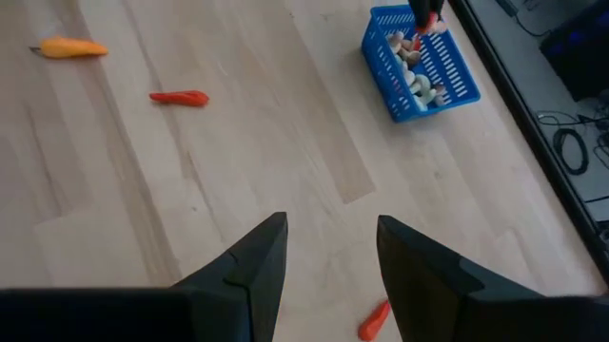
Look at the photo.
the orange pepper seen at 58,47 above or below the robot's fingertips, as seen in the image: above
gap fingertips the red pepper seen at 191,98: 0.274 m
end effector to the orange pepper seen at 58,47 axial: 0.222 m
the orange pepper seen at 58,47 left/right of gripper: left
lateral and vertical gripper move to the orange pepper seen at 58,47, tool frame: left 0.251 m, up 0.066 m
